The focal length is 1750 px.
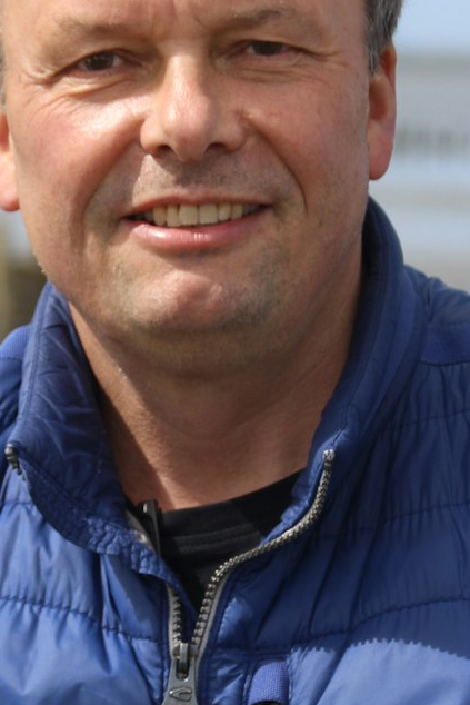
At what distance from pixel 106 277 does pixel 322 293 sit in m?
0.31

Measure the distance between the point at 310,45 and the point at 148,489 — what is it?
0.72m

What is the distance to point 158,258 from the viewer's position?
2401 millimetres

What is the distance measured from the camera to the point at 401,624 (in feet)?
7.68

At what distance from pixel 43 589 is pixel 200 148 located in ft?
2.15

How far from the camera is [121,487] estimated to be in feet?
8.42

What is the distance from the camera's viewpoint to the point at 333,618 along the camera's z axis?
2.35 m

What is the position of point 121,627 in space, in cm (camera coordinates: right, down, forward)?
(-16, 38, 241)

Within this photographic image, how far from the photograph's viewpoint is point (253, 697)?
2315 millimetres

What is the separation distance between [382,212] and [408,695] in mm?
794

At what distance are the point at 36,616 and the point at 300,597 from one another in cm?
38

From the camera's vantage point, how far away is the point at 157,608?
2.42 metres

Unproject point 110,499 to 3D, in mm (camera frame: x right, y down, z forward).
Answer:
(-179, 211, 2516)

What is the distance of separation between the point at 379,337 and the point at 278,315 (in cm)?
16

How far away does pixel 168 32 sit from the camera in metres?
2.36

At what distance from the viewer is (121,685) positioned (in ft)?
7.71

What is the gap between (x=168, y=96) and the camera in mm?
2355

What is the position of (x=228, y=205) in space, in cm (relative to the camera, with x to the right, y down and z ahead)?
(-1, -20, 239)
